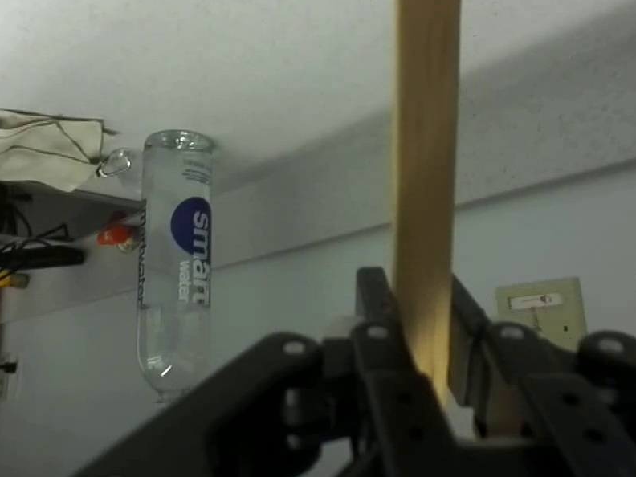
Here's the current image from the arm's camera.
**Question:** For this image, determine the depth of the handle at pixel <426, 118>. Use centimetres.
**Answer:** 13.1 cm

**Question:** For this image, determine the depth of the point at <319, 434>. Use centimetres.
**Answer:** 12.3 cm

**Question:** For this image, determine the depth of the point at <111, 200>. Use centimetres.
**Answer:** 83.1 cm

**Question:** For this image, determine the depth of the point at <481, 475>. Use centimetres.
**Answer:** 8.7 cm

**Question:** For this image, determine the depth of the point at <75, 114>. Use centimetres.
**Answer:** 56.6 cm

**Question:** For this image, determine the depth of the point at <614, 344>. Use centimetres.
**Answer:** 12.1 cm

